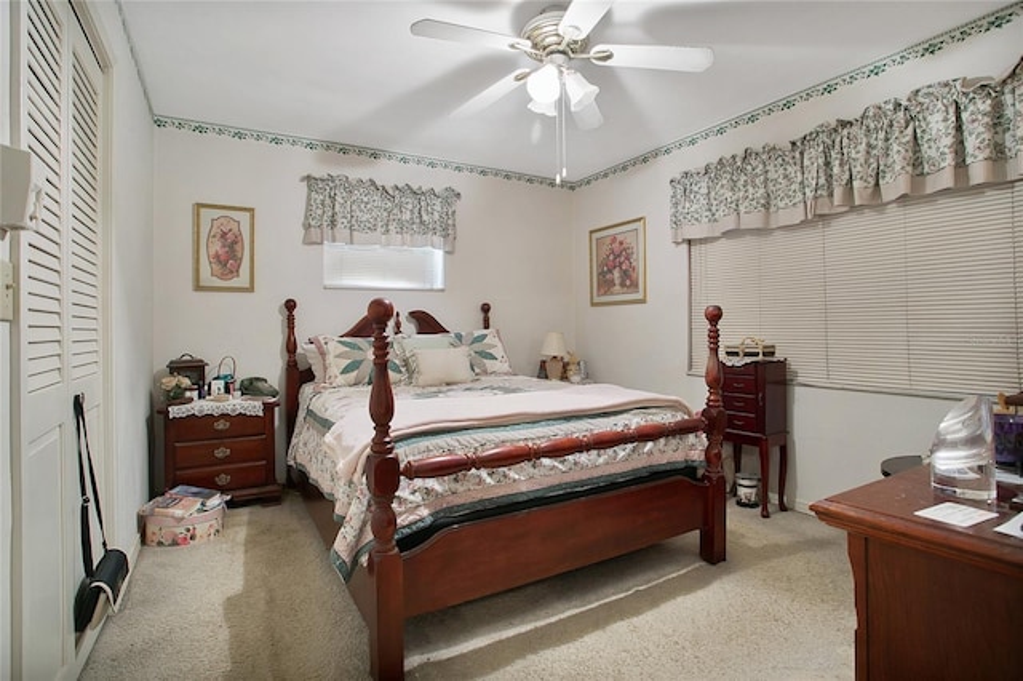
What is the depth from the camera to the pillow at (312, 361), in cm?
353.4
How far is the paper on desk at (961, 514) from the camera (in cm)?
89.0
